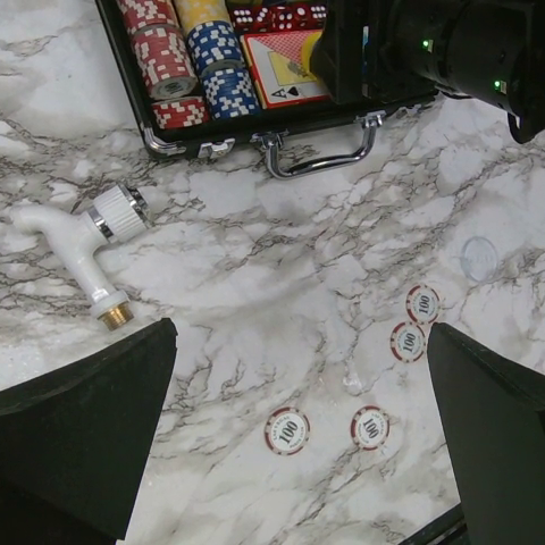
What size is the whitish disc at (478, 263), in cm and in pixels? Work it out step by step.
Actual size ≈ 5.1 cm
Edge pixels: (478, 236), (478, 282)
Apparent size = 282 - 236 = 46 px
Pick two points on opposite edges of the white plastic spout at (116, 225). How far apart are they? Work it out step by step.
Actual size ≈ 7.2 cm
Edge pixels: (67, 268), (144, 202)
Apparent size = sqrt((144 - 67)^2 + (268 - 202)^2) = 101 px
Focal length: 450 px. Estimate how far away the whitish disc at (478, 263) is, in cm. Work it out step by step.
Distance = focal length * actual size / apparent size = 450 * 5.1 / 46 = 49.9 cm
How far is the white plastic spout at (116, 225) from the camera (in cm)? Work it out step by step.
Distance = focal length * actual size / apparent size = 450 * 7.2 / 101 = 32.1 cm
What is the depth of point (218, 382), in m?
0.366
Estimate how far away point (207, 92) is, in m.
0.353
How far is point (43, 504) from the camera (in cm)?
7.8
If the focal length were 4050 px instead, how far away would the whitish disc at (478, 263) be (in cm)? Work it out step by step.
Distance = focal length * actual size / apparent size = 4050 * 5.1 / 46 = 449.0 cm
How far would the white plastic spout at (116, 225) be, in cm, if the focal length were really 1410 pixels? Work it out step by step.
Distance = focal length * actual size / apparent size = 1410 * 7.2 / 101 = 100.5 cm
